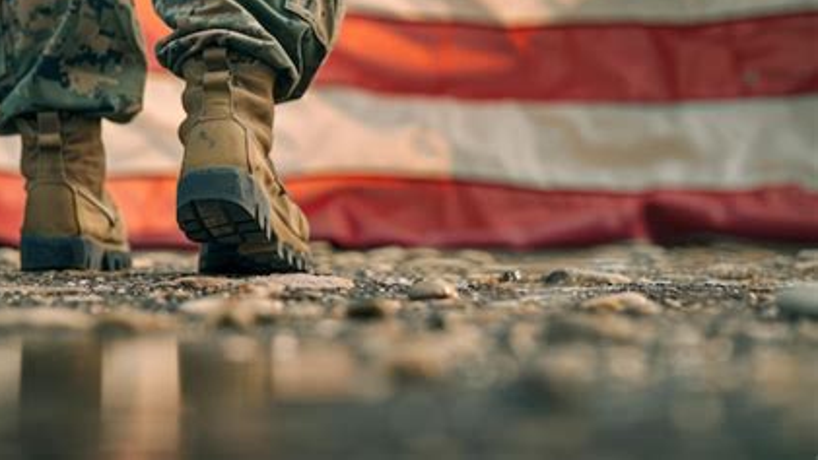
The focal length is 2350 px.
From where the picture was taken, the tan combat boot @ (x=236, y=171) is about 2.13 metres away.
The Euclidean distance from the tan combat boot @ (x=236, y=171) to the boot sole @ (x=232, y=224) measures 0.05 metres.
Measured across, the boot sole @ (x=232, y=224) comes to 0.13 metres.
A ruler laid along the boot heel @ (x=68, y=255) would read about 0.11 metres.
